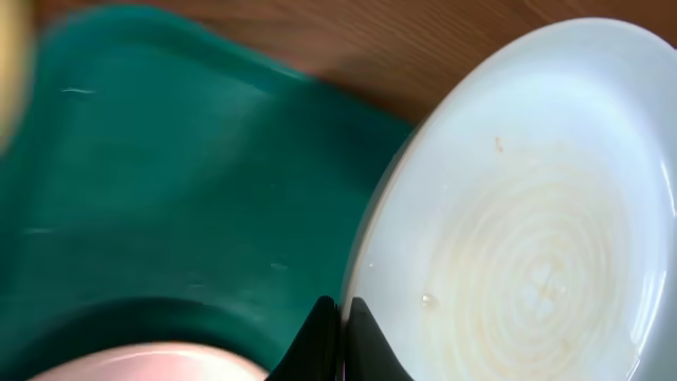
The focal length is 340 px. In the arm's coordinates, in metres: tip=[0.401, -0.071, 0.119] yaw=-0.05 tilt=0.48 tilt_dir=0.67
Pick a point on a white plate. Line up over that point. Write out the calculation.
White plate: pixel (509, 276)
Going straight down, the gripper lands at: (264, 217)
Offset right in the picture ≈ 0.074 m
Offset up in the picture ≈ -0.004 m
Picture right, in the arm's axes = (cos(yaw), sin(yaw)) = (cos(-0.05), sin(-0.05)) = (0.999, -0.050)
Picture up, in the arm's axes = (-sin(yaw), cos(yaw)) = (0.050, 0.999)
Move = offset right × picture right + offset up × picture up = 0.074 × (0.999, -0.050) + (-0.004) × (0.050, 0.999) = (0.074, -0.008) m
Goal = tip + move = (0.401, -0.071) + (0.074, -0.008) = (0.475, -0.079) m
Distance to move = √(0.074² + (-0.008)²) = 0.074 m
Lined up already (within 0.02 m)? 0.074 ≥ 0.02, so no
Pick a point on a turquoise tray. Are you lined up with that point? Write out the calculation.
Turquoise tray: pixel (194, 163)
Going straight down, the gripper lands at: (264, 217)
Offset right in the picture ≈ -0.039 m
Offset up in the picture ≈ 0.033 m
Picture right, in the arm's axes = (cos(yaw), sin(yaw)) = (cos(-0.05), sin(-0.05)) = (0.999, -0.050)
Picture up, in the arm's axes = (-sin(yaw), cos(yaw)) = (0.050, 0.999)
Move = offset right × picture right + offset up × picture up = -0.039 × (0.999, -0.050) + 0.033 × (0.050, 0.999) = (-0.037, 0.035) m
Goal = tip + move = (0.401, -0.071) + (-0.037, 0.035) = (0.364, -0.036) m
Distance to move = √((-0.037)² + 0.035²) = 0.051 m
Lined up (within 0.02 m)? 0.051 ≥ 0.02, so no
